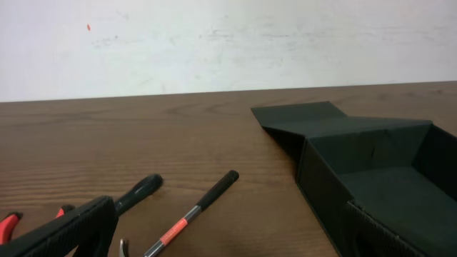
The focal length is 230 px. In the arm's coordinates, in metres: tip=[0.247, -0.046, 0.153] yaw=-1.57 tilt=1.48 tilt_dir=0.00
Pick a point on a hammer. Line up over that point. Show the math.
Hammer: at (196, 210)
Where the gripper would land: below the image
Error right in the image: about -0.040 m
Error up in the image: about 0.129 m
Image right, in the arm's axes = (cos(yaw), sin(yaw)) = (cos(-1.57), sin(-1.57)) = (0.001, -1.000)
Image up, in the arm's axes = (-sin(yaw), cos(yaw)) = (1.000, 0.001)
Move = error right * image right + error up * image up = -0.040 * (0.001, -1.000) + 0.129 * (1.000, 0.001) = (0.129, 0.040) m
New position = tip + move = (0.247, -0.046) + (0.129, 0.040) = (0.376, -0.006) m
Distance to move = sqrt(0.129^2 + 0.040^2) = 0.135 m
Already lined up (within 0.02 m)? 0.135 >= 0.02, so no
